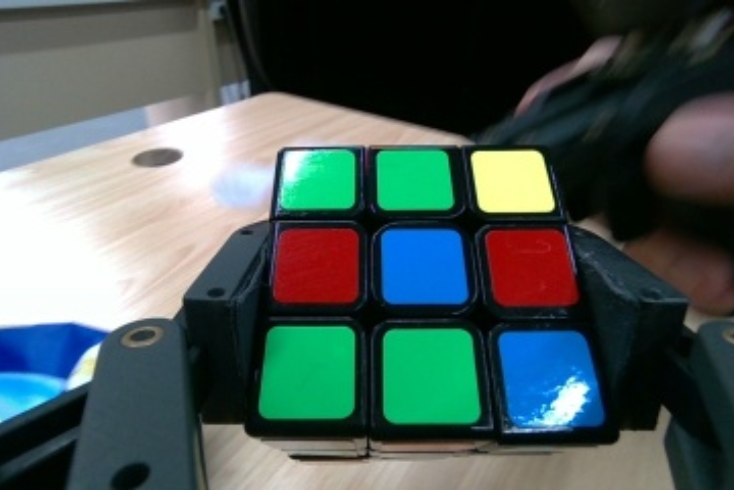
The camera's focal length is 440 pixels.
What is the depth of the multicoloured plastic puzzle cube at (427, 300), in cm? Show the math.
Actual size ≈ 5.9 cm
Endpoints: (262, 303), (584, 298)
Apparent size = sqrt((584 - 262)^2 + (303 - 298)^2) = 322 px
Distance = focal length * actual size / apparent size = 440 * 5.9 / 322 = 8.1 cm
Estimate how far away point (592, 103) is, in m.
0.148
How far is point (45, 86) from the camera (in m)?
1.338
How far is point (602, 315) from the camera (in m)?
0.077
